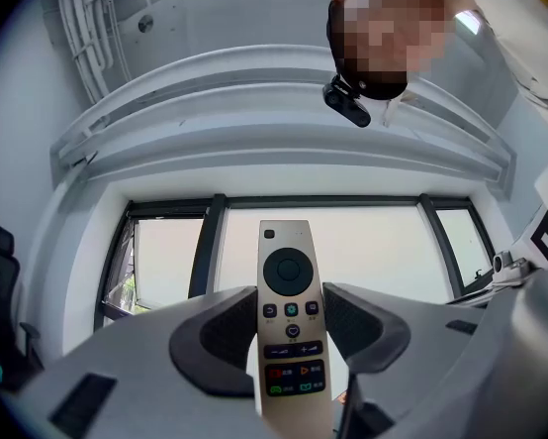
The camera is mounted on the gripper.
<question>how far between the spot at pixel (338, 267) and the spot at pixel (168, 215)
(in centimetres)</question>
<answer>Approximately 120.2 cm.</answer>
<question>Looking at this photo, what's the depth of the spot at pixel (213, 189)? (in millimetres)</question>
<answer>Approximately 964 mm.</answer>
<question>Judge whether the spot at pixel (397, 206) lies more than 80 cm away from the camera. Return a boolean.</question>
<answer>True</answer>
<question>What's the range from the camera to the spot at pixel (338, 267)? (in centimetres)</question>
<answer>Approximately 80.9 cm.</answer>
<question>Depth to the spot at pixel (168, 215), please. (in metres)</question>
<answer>Approximately 0.989 m.</answer>
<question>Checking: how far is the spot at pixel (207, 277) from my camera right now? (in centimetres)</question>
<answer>Approximately 72.8 cm.</answer>
